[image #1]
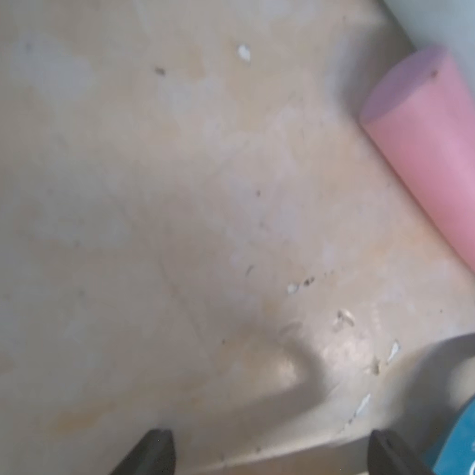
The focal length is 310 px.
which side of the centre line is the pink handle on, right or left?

Right

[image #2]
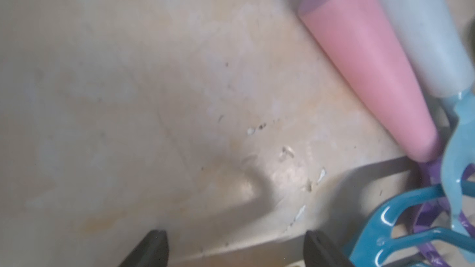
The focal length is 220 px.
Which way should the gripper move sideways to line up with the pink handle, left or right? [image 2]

Right

